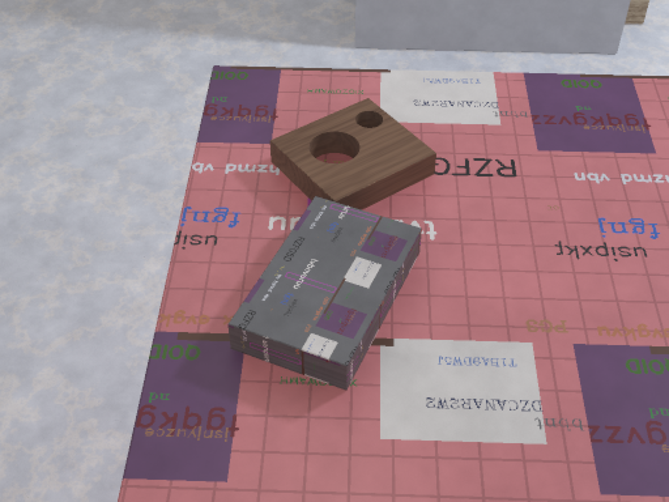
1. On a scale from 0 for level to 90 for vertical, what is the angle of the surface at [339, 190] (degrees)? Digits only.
1
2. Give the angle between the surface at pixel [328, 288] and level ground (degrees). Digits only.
0
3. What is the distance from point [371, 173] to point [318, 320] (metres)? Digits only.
0.196
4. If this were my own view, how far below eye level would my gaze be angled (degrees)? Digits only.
45
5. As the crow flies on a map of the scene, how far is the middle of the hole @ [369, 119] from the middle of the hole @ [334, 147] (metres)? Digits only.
0.057
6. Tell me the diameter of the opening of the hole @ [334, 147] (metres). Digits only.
0.050
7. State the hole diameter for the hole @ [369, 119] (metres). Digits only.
0.028
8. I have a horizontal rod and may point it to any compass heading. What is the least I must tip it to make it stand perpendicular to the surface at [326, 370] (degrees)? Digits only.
0
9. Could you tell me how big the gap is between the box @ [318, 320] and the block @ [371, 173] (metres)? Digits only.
0.005
